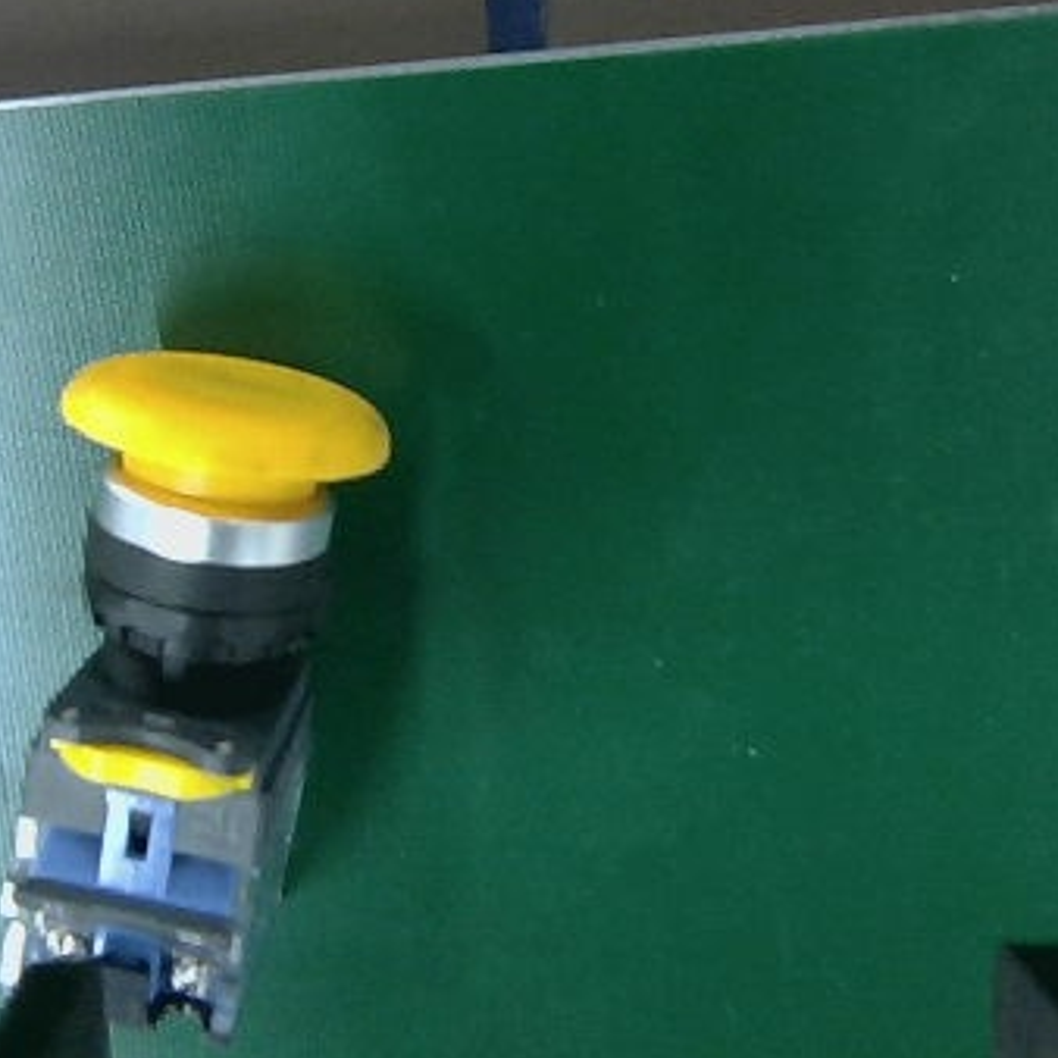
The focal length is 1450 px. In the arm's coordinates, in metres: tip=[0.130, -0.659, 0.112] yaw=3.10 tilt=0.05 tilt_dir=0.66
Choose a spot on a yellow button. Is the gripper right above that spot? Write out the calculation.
Yellow button: pixel (192, 649)
Where the gripper would land: (533, 849)
Error right in the picture ≈ -0.041 m
Error up in the picture ≈ 0.035 m
Picture right, in the arm's axes = (cos(yaw), sin(yaw)) = (cos(3.10), sin(3.10)) = (-0.999, 0.042)
Picture up, in the arm's axes = (-sin(yaw), cos(yaw)) = (-0.042, -0.999)
Move = error right × picture right + error up × picture up = -0.041 × (-0.999, 0.042) + 0.035 × (-0.042, -0.999) = (0.039, -0.037) m
New position = tip + move = (0.130, -0.659) + (0.039, -0.037) = (0.169, -0.696) m
Length of the move = √(0.039² + (-0.037)²) = 0.054 m
Lined up (within 0.02 m)? 0.054 ≥ 0.02, so no
